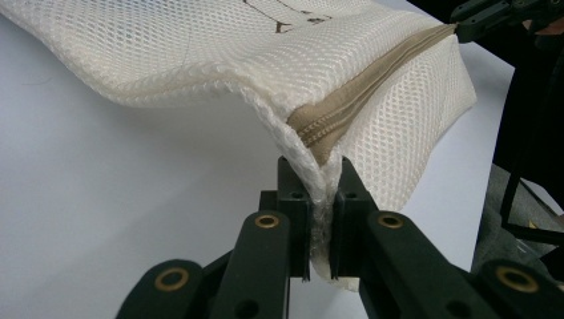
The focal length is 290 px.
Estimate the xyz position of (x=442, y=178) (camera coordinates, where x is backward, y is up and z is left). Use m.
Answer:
(-0.204, -0.014, -0.114)

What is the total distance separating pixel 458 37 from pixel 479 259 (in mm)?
209

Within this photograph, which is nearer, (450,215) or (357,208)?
(357,208)

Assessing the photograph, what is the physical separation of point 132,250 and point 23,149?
0.215 ft

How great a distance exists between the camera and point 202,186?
0.139 meters

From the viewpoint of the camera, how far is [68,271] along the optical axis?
0.101 m

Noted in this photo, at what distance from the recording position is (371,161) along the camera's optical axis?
0.371ft

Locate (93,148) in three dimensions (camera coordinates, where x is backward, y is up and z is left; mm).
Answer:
(-132, 5, 87)

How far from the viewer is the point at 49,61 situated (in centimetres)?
15.4

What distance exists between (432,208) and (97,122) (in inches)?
7.76

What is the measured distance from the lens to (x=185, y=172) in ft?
0.462

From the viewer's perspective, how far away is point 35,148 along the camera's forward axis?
124mm

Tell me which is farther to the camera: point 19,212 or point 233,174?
point 233,174

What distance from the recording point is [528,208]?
4.512 ft

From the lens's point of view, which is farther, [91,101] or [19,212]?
[91,101]

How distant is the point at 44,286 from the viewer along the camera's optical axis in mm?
97

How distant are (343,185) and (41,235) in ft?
0.362

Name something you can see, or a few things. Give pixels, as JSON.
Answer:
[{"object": "zipper", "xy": [358, 93]}, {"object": "mesh bag", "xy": [265, 60]}]
